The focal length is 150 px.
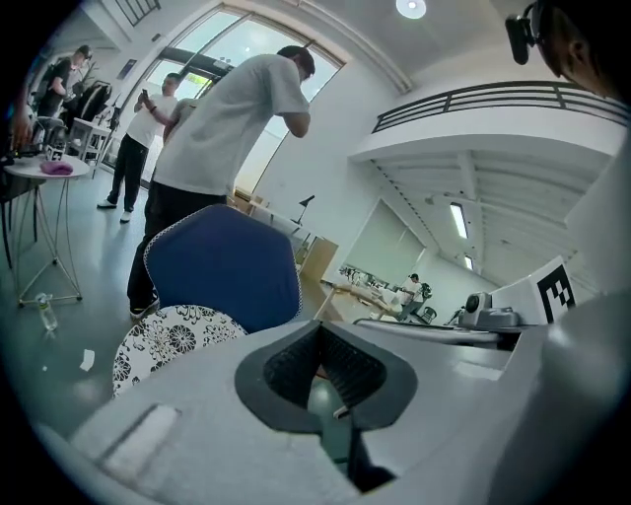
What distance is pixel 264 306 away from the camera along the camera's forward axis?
40.9 cm

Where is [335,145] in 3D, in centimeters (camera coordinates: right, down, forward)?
(34.4, -187.8, 232.2)

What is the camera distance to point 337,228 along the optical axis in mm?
2922

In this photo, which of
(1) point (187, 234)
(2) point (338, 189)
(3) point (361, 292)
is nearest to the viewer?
(1) point (187, 234)

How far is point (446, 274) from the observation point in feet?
13.476

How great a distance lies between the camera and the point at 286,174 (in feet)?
7.383

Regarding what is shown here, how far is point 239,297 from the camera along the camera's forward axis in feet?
1.256

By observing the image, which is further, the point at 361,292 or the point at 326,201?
the point at 326,201

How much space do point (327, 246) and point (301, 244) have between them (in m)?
0.556

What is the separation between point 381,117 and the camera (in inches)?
89.22

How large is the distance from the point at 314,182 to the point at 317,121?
110.3cm

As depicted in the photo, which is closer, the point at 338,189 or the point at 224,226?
the point at 224,226

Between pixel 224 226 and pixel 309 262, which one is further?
pixel 309 262

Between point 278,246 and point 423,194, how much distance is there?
3.502m

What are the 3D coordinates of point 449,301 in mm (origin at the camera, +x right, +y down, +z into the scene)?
(4348, 1665, 3788)

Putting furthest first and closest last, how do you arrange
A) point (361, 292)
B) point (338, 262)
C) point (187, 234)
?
point (338, 262) → point (361, 292) → point (187, 234)

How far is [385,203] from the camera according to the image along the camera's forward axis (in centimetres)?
312.8

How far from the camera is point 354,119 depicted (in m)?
2.227

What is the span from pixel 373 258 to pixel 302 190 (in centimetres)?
238.9

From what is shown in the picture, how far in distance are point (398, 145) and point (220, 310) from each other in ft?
8.908

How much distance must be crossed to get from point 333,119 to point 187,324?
3.194 metres

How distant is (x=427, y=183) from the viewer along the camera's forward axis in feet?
7.630

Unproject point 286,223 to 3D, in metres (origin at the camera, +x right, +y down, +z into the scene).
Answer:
(-0.506, -0.461, 2.460)
